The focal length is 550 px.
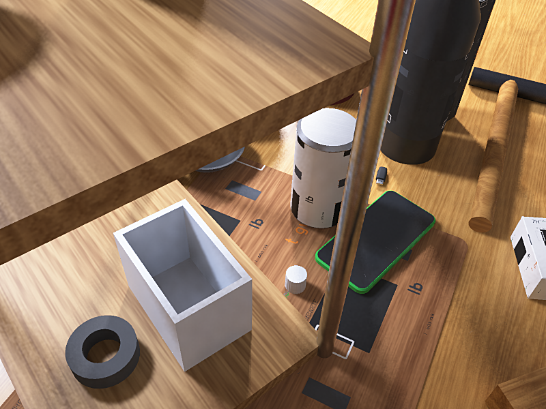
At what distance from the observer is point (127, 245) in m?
0.46

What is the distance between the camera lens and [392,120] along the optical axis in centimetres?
65.6

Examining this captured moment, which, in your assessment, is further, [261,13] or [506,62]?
[506,62]

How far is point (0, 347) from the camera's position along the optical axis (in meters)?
0.48

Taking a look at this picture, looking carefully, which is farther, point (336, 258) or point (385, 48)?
point (336, 258)

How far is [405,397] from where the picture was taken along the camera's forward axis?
481mm

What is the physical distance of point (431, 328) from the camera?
0.53 metres

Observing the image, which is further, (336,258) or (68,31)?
(336,258)

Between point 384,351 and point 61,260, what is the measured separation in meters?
0.33

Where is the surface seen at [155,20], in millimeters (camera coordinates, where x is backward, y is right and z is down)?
(-289, -62, -97)

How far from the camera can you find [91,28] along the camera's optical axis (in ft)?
0.93

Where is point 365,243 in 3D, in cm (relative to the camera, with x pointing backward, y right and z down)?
(-58.6, 9.9, 4.1)

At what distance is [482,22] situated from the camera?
63.8cm

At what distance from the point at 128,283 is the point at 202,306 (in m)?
0.13

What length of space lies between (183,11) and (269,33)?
0.05 metres

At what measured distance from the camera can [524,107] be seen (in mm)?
773

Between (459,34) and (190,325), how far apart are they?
0.39 m
